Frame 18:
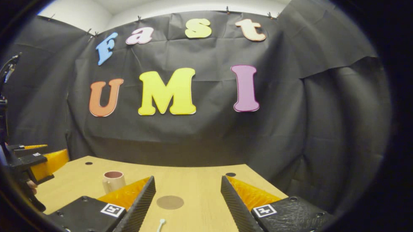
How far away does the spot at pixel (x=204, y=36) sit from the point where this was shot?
32 inches

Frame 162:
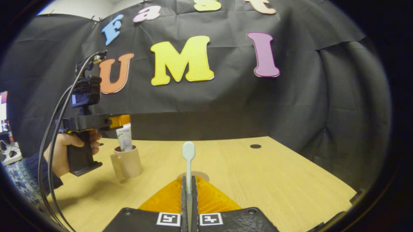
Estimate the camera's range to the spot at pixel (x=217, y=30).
26 inches

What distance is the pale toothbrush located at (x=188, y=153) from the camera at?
6 inches

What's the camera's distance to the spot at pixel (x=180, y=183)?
5 inches

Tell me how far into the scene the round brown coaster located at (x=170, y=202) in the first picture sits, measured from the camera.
14 inches

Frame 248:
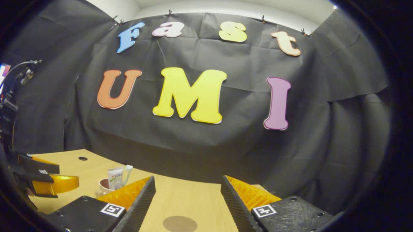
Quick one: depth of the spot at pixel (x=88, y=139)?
25 inches

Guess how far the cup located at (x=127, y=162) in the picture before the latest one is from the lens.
12 inches

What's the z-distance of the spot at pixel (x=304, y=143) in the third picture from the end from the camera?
28 inches

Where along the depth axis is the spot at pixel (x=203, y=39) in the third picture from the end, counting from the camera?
32 inches

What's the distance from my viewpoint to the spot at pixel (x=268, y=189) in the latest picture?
24 inches

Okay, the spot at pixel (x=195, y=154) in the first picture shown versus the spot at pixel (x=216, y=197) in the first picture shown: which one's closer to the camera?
the spot at pixel (x=216, y=197) in the first picture shown

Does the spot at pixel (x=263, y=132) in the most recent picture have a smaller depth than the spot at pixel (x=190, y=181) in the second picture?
nope

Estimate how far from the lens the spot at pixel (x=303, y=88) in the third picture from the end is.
28 inches

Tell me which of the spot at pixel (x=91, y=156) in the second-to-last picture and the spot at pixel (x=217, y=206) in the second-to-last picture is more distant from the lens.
the spot at pixel (x=91, y=156) in the second-to-last picture

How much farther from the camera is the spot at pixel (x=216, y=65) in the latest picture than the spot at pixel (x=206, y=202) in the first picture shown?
14 inches

